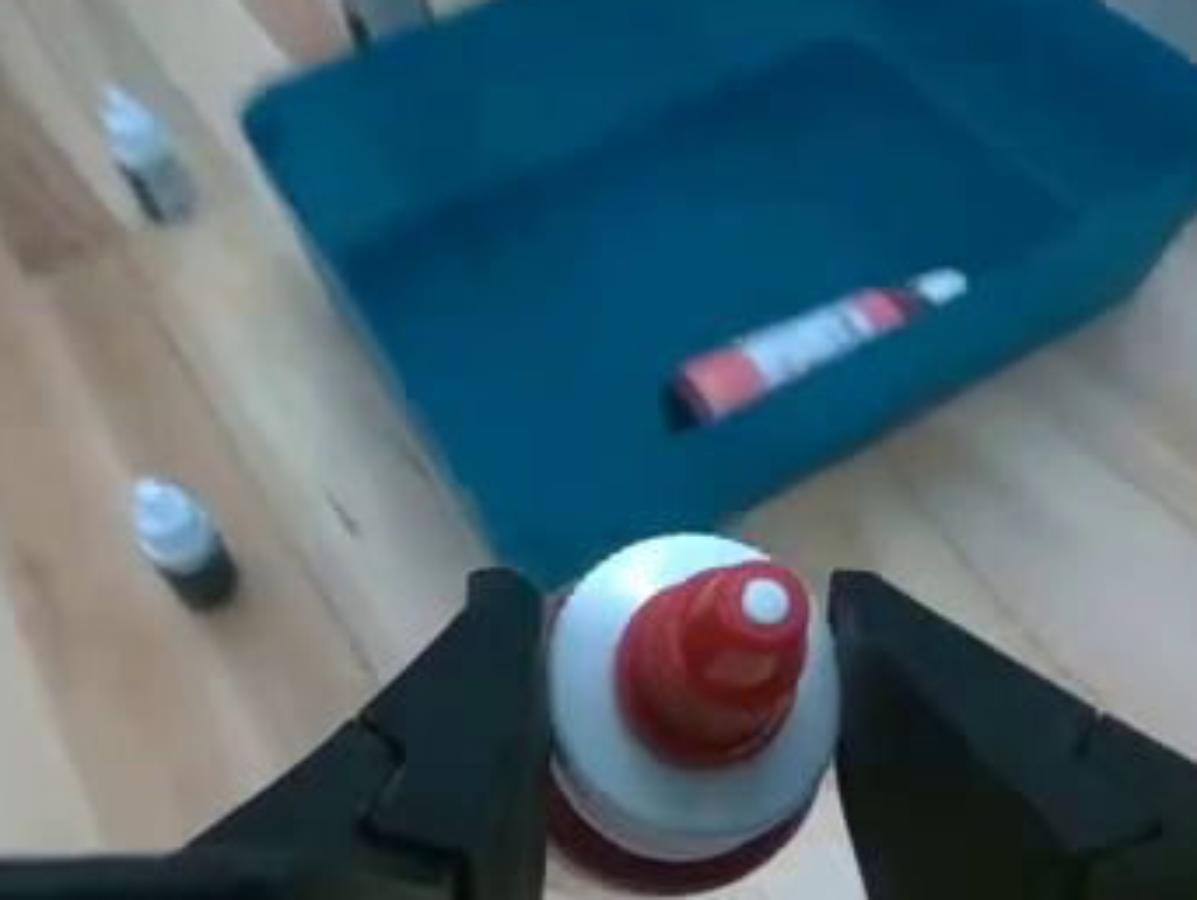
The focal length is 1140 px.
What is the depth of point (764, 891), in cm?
27.1
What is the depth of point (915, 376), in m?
0.316
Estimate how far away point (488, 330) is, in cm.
38.1
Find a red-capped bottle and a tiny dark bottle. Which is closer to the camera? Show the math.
Red-capped bottle: pixel (687, 656), depth ≈ 8.7 cm
Tiny dark bottle: pixel (180, 541), depth ≈ 30.0 cm
Comparison: 8.7 < 30.0
Closer: red-capped bottle
